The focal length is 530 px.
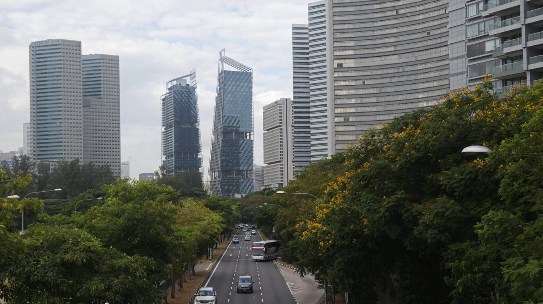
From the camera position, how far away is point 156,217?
2473cm

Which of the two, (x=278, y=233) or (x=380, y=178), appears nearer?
(x=380, y=178)

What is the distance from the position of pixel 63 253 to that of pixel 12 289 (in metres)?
1.67

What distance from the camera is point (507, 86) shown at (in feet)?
151

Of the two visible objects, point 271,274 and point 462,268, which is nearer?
point 462,268

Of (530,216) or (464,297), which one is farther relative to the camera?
(464,297)

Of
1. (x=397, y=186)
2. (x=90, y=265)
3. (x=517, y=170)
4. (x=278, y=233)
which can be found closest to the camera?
(x=517, y=170)

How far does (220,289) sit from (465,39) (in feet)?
127

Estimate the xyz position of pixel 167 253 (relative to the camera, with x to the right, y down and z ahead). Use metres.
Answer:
(-5.10, 4.99, 25.92)

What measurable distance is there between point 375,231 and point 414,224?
2202mm

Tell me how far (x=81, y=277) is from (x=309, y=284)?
37.0 m

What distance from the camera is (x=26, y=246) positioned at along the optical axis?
15688 millimetres

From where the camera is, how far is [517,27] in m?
44.5

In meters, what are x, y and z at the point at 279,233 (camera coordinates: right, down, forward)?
(1.01, 10.55, 68.50)

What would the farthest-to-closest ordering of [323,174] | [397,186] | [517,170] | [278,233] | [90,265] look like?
[278,233] → [323,174] → [397,186] → [90,265] → [517,170]

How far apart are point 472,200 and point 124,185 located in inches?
660

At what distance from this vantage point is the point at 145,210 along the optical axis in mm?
24859

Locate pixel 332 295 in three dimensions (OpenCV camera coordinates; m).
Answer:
(4.49, 10.54, 38.62)

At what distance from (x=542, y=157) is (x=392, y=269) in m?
17.4

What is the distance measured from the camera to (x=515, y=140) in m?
14.8

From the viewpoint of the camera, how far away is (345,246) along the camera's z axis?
2534 cm

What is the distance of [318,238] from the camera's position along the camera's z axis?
2827cm

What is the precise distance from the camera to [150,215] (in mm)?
24516
